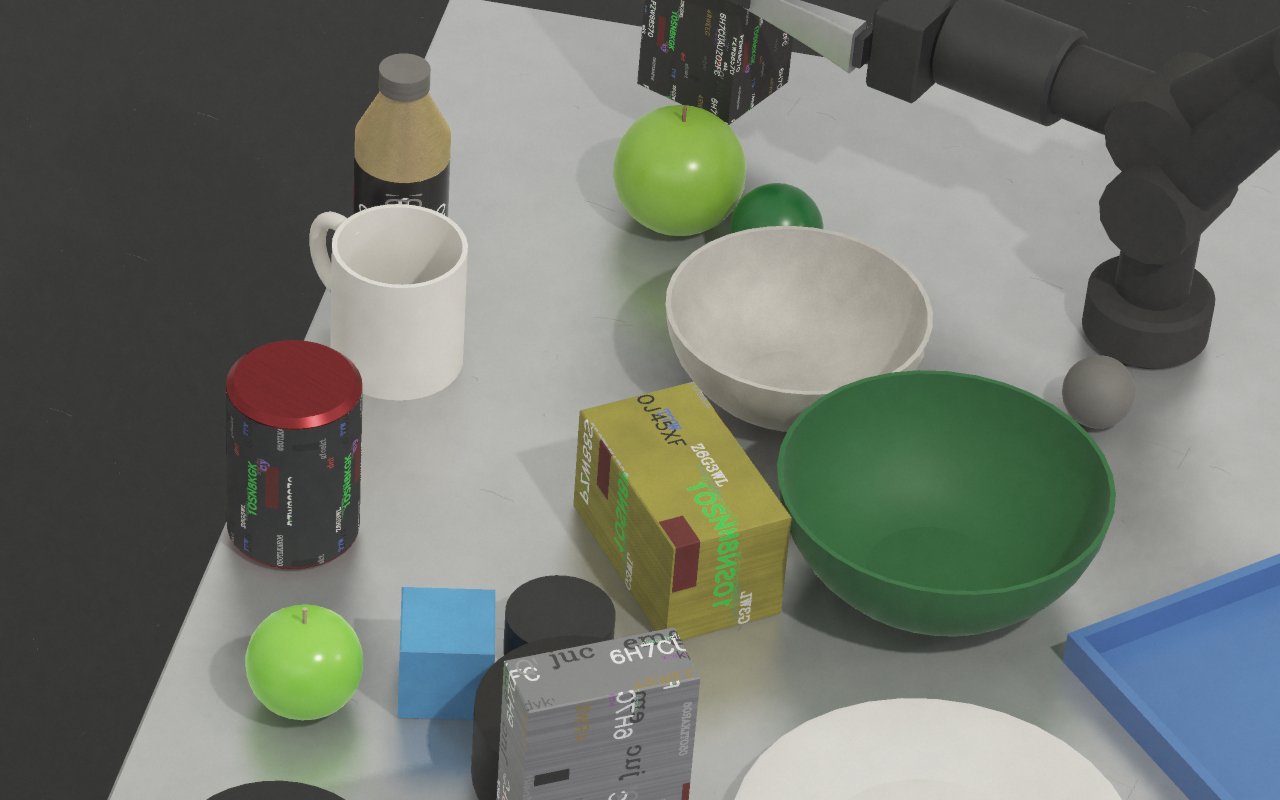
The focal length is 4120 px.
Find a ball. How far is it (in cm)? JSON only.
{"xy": [1098, 391], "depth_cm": 238.5}
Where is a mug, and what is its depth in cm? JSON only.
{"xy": [395, 296], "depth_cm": 234.6}
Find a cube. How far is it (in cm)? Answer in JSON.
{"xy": [444, 650], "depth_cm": 216.5}
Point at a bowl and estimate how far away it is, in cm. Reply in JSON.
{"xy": [944, 499], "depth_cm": 234.1}
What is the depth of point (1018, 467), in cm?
233.2
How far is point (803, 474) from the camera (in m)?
2.302
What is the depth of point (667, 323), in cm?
238.5
